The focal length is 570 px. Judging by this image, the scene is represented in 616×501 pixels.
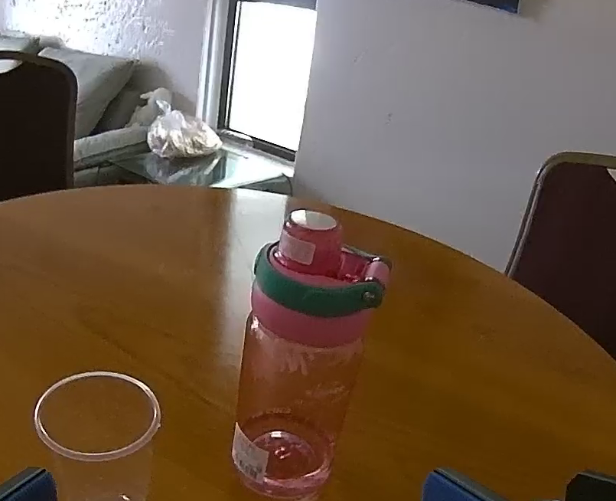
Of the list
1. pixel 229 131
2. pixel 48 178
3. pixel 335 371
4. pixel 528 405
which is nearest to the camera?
pixel 335 371

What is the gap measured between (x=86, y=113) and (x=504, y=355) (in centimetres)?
211.6

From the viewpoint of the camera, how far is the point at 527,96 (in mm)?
1349

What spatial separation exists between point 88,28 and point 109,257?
7.245 ft

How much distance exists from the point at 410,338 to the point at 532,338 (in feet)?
0.54

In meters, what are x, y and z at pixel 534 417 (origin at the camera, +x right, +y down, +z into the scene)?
(0.222, 0.153, 0.504)

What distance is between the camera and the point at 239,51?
2.04m

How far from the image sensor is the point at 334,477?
40.3 cm

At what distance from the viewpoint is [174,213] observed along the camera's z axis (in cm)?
80.0

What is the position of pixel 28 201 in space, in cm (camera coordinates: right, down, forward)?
(-41.1, -8.2, 77.6)

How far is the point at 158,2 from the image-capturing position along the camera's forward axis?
2.11m

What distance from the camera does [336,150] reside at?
1784 millimetres

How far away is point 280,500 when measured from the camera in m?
0.37

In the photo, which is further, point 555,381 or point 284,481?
point 555,381

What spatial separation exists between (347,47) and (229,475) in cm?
148.9

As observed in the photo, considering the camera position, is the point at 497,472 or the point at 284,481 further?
the point at 497,472

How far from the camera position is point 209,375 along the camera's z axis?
0.49 m

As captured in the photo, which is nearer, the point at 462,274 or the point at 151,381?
the point at 151,381

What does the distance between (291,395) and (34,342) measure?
297mm

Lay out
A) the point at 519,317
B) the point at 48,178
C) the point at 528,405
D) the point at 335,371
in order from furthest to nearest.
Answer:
the point at 48,178, the point at 519,317, the point at 528,405, the point at 335,371

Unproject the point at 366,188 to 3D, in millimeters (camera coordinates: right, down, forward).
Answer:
(180, -194, 1757)

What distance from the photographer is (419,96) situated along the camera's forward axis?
1550 mm

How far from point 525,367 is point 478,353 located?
0.06m
